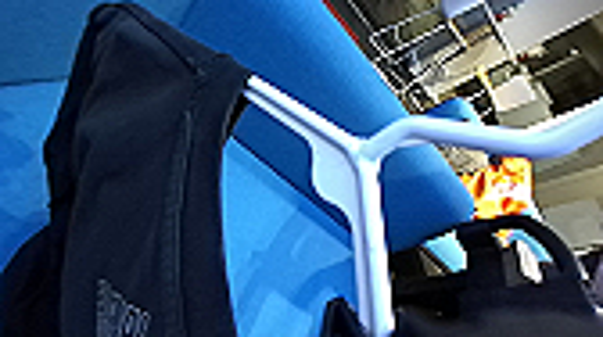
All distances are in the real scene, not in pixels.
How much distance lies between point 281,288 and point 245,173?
0.888 feet

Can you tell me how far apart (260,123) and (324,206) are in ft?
1.006

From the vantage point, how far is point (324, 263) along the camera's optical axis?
83.4 cm

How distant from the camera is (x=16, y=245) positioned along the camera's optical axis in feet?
1.350

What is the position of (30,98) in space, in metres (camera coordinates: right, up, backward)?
(-0.417, 0.124, -0.499)

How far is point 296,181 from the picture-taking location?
84.4 centimetres

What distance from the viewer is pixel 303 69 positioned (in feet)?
2.109

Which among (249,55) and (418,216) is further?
(418,216)

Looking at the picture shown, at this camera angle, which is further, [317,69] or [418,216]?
[418,216]

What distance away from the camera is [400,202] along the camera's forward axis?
86.0cm

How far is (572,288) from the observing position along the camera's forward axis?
0.550 m

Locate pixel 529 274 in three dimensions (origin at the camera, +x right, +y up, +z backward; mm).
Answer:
(501, -210, -690)

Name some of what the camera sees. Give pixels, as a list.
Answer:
- thin white hanger (360, 181)
- garment (134, 198)

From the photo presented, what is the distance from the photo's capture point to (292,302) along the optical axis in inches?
27.77

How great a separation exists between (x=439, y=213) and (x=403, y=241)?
0.484 feet

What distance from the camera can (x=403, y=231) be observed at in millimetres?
928

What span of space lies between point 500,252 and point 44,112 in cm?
95.1
